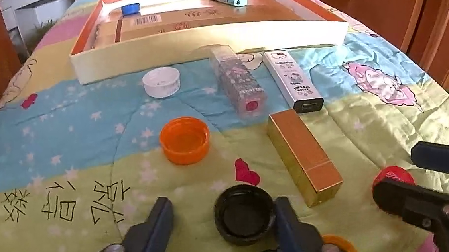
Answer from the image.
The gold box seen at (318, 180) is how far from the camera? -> ~11.9 centimeters
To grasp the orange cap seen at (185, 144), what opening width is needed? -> ~3.0 centimeters
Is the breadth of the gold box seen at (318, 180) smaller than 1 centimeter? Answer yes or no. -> No
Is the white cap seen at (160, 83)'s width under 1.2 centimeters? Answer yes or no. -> No
